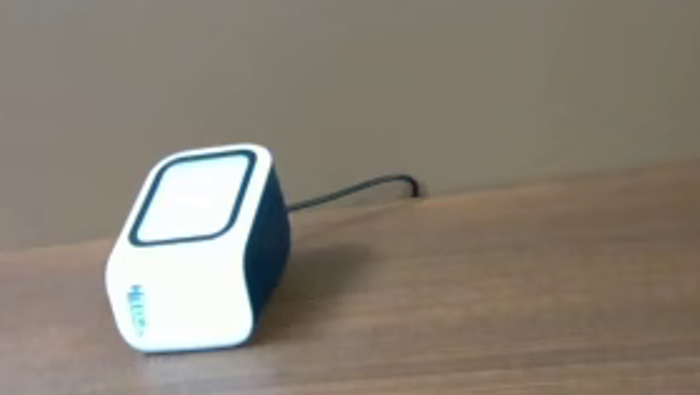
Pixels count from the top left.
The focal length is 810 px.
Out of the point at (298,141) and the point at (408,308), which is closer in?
The point at (408,308) is closer.
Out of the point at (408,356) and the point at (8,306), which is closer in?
The point at (408,356) is closer.
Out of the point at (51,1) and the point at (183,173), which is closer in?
The point at (183,173) is closer.
